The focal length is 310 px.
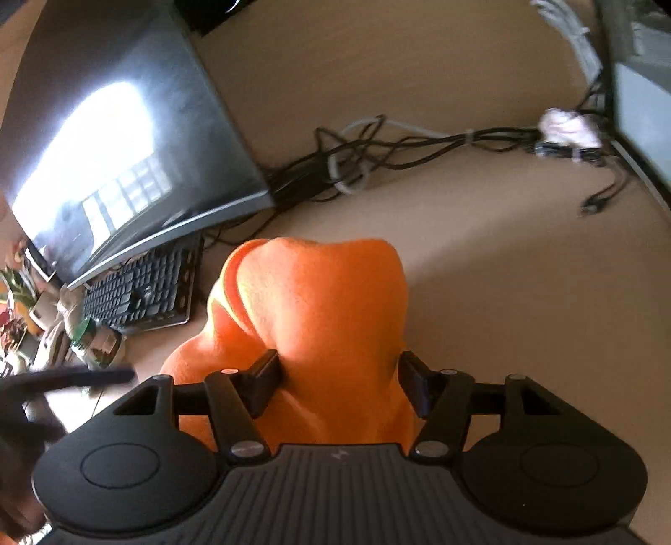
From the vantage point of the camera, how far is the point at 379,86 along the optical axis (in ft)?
1.096

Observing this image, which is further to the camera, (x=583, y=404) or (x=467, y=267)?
(x=467, y=267)

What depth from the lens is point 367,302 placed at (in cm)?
12.6

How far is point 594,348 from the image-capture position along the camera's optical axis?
6.04 inches

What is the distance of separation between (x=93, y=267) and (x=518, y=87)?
0.800 meters

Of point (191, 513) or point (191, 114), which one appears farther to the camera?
point (191, 114)

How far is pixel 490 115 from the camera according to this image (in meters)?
0.324

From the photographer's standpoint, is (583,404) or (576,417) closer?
(576,417)

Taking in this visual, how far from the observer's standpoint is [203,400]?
3.27 inches

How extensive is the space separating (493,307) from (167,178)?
1.136 ft

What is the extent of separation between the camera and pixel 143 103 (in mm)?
226

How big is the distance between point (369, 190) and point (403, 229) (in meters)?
0.102

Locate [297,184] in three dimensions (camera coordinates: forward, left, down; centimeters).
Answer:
(42.5, 6.0, -13.8)

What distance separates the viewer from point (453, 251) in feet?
0.864

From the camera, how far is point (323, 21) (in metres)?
0.278

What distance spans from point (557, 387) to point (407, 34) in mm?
383

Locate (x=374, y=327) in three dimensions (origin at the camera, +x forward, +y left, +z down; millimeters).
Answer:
(125, -14, 19)

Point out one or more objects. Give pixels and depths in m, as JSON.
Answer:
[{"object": "dark monitor", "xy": [126, 138], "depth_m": 0.262}, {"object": "orange fleecy garment", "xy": [319, 310], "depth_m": 0.122}, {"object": "beige desk", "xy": [503, 315], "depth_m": 0.205}, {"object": "black keyboard", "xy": [143, 294], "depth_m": 0.417}]
